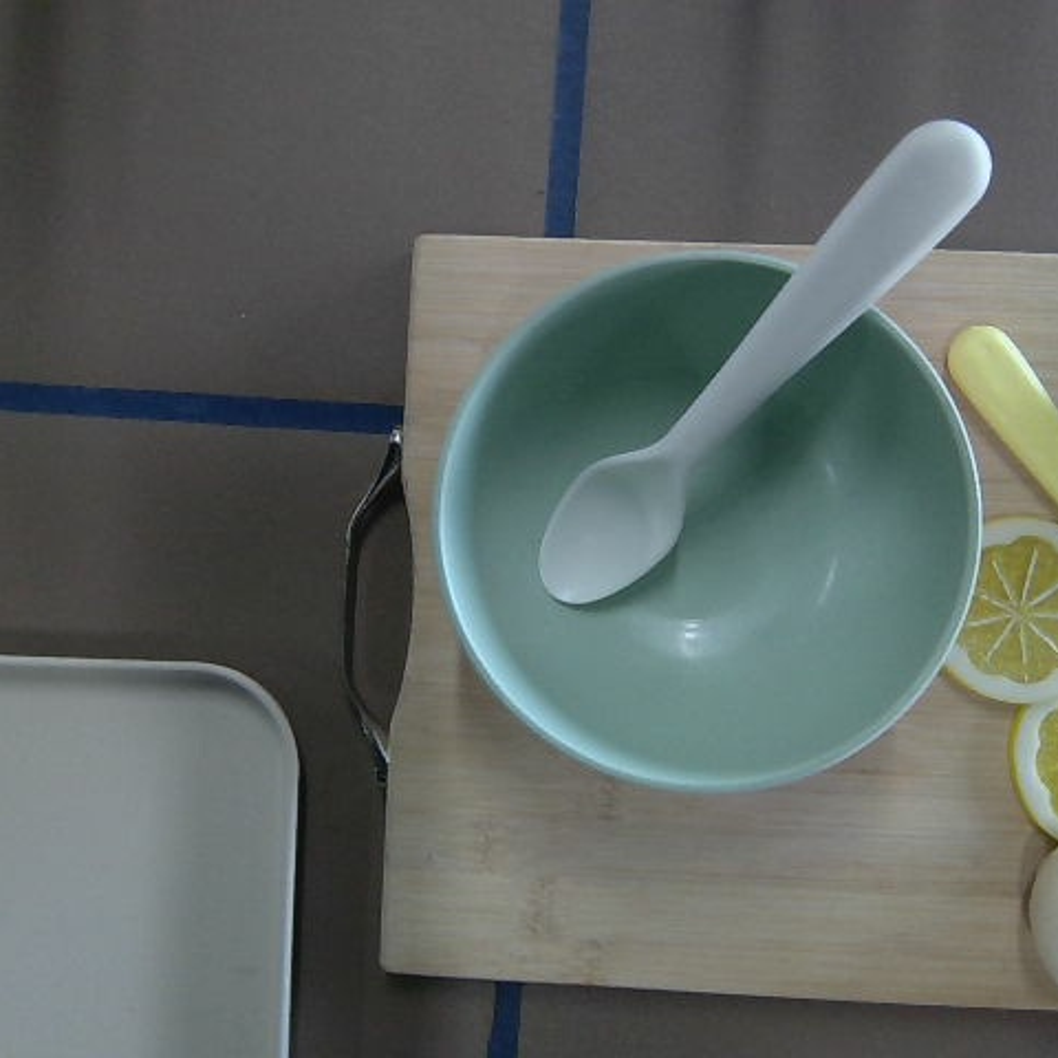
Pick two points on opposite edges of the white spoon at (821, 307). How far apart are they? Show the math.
Real span ≈ 16.0 cm
Edges: (549, 591), (981, 141)
Apparent span = √((981 − 549)² + (591 − 141)²) = 624 px
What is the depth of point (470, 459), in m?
0.269
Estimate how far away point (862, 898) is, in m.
0.324
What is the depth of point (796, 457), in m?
0.299
